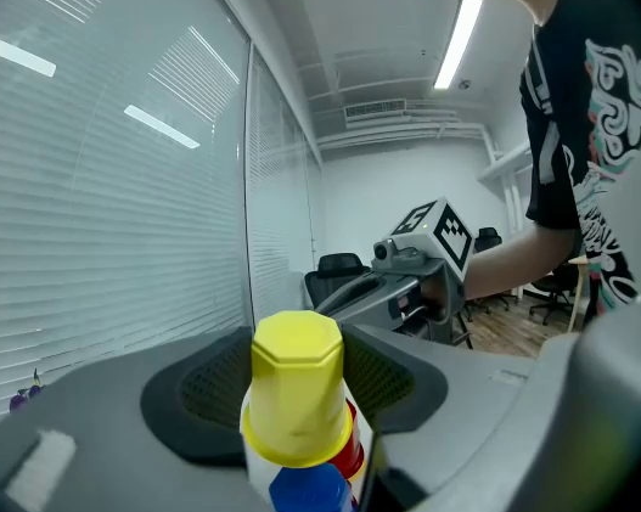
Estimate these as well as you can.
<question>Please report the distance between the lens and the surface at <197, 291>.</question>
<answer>About 42.5 cm.</answer>
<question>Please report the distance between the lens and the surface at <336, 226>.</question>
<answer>About 275.8 cm.</answer>
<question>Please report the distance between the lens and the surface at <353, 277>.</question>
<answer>About 134.4 cm.</answer>
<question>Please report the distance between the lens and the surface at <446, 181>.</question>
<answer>About 258.3 cm.</answer>
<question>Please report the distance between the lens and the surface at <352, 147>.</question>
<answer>About 276.4 cm.</answer>
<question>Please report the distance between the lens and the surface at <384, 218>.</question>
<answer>About 269.4 cm.</answer>
